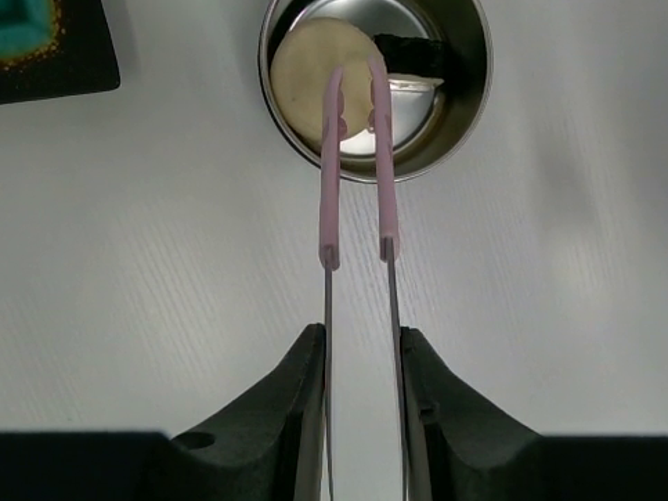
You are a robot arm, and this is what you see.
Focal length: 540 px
Operator: Compare the depth of the point at x=62, y=317 and the point at x=650, y=390; which is closer to the camera?
Robot: That would be the point at x=62, y=317.
Operator: In this picture, how far from the camera is the point at x=62, y=187?
Robot: Roughly 12.8 inches from the viewpoint.
Operator: Tell me the distance from the viewpoint to the point at x=560, y=299.
Robot: Depth: 14.6 inches.
Operator: What is the distance between the camera and the point at x=461, y=51?
Robot: Estimated at 11.9 inches.
Operator: I'm checking: the point at x=638, y=130 further than 20 inches from the camera? Return a boolean.
Robot: False
Operator: Please determine how far apart the point at x=62, y=187 and the point at x=80, y=313 are.
Robot: Around 3.0 inches.
